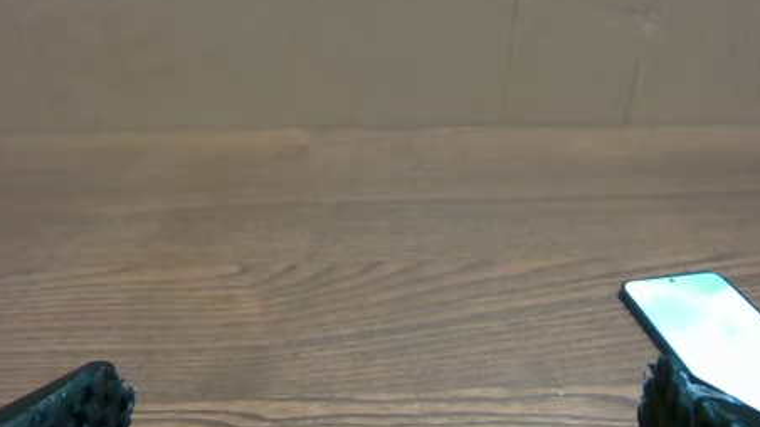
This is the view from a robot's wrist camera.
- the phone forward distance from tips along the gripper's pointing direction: 20 centimetres
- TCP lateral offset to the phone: right by 19 centimetres
